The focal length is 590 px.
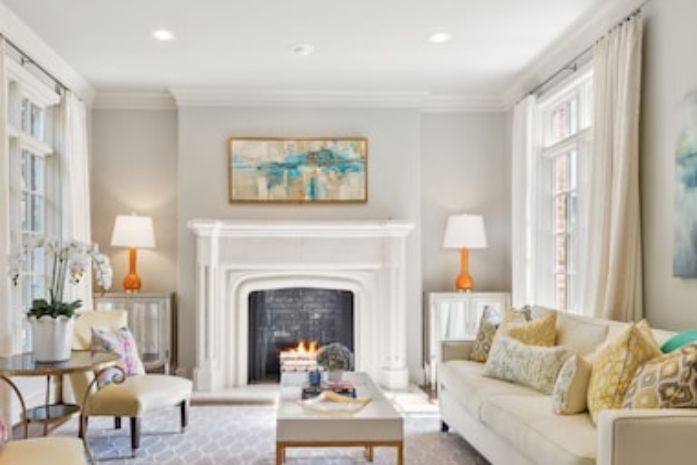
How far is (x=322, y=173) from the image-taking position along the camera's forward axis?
5.98 metres

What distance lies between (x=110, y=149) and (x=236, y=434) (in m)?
3.36

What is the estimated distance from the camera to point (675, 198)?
3.57 m

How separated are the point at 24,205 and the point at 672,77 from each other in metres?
4.73

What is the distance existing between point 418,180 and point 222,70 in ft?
7.21

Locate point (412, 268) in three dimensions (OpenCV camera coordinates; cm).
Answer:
(64, 38, 608)

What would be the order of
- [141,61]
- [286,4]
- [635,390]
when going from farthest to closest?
[141,61]
[286,4]
[635,390]

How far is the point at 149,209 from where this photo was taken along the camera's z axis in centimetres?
598

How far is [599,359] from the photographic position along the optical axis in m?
2.90

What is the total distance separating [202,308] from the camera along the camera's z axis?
560 centimetres

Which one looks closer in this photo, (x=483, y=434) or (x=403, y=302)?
(x=483, y=434)

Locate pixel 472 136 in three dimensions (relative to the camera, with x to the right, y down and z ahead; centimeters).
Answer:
(129, -99, 645)

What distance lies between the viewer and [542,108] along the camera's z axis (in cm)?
574

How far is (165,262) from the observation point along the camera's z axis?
19.4 feet

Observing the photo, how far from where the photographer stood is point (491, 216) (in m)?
6.37

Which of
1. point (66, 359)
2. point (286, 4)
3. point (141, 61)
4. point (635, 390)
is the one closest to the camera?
point (635, 390)

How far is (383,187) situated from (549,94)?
5.62 ft

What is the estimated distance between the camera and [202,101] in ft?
19.4

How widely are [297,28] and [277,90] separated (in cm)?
146

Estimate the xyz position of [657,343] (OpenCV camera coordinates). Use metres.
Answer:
(1.50, 0.55, 2.96)

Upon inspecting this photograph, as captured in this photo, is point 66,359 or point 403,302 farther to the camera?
point 403,302

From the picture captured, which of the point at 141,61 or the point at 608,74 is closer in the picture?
the point at 608,74

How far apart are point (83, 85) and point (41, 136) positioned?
31.2 inches
